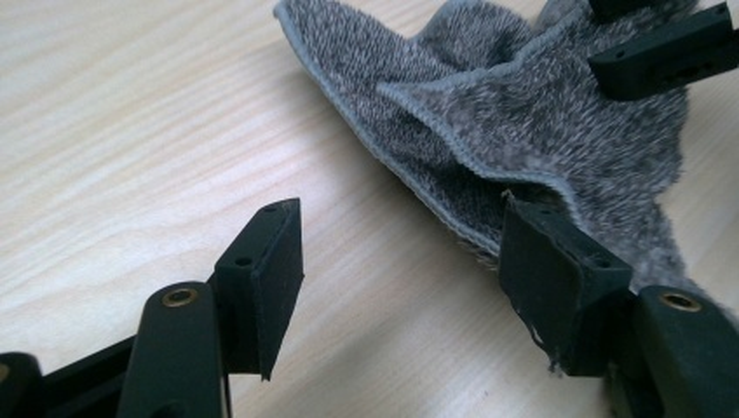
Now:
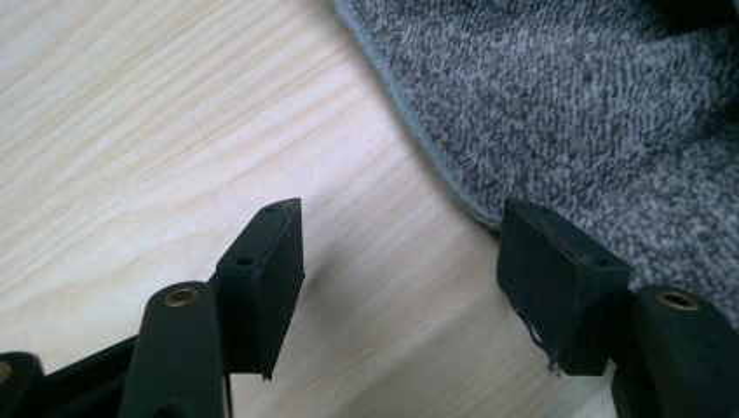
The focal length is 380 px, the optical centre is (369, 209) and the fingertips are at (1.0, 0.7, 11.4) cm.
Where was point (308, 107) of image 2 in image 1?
[287, 158]
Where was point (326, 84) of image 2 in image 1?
[301, 142]
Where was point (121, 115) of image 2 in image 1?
[122, 149]
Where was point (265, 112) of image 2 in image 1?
[253, 158]
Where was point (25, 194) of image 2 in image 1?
[24, 208]
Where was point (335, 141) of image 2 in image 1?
[308, 186]
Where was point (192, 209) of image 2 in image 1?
[187, 231]
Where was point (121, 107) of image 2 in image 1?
[122, 142]
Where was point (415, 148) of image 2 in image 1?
[378, 185]
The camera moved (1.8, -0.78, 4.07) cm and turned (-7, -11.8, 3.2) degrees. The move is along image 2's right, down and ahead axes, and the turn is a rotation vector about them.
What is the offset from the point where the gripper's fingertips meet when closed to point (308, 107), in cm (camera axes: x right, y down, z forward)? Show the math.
Match in image 1: (287, 158)
Lens distortion: small
Without the rotation = (287, 158) rotated by (7, 11.8, -3.2) degrees = (362, 114)
Shift in x = 362 − 308 = 54 px
Pixels from centre = 362 − 369 = -7 px
Depth = (focal length × move right − pixels from centre × move ahead) / shift = (380 × 1.8 − (-7) × 4.07) / 54 = (684 − (-28.49)) / 54 = 712.49 / 54 = 13.2 cm
Right of the camera = (x − centre x) × depth / focal length = (308 − 369) × 13.2 / 380 = -2.1 cm
Down from the camera = (y − centre y) × depth / focal length = (107 − 209) × 13.2 / 380 = -3.5 cm
From the fingertips = (right, down, depth) − fingertips = (-2.1, -3.5, 13.2) − (1.0, 0.7, 11.4) = (-3.1, -4.2, 1.8) cm
Would the fingertips close on that exact spot? no
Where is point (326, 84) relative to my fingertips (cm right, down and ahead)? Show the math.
Match in image 1: (301, 142)
Lens distortion: small
Without the rotation = (301, 142) rotated by (7, 11.8, -3.2) degrees = (374, 96)
Shift in x = 374 − 326 = 48 px
Pixels from centre = 374 − 369 = 5 px
Depth = (focal length × move right − pixels from centre × move ahead) / shift = (380 × 1.8 − 5 × 4.07) / 48 = (684 − 20.35) / 48 = 663.65 / 48 = 13.8 cm
Right of the camera = (x − centre x) × depth / focal length = (326 − 369) × 13.8 / 380 = -1.6 cm
Down from the camera = (y − centre y) × depth / focal length = (84 − 209) × 13.8 / 380 = -4.5 cm
From the fingertips = (right, down, depth) − fingertips = (-1.6, -4.5, 13.8) − (1.0, 0.7, 11.4) = (-2.6, -5.2, 2.4) cm
Would the fingertips close on that exact spot? no
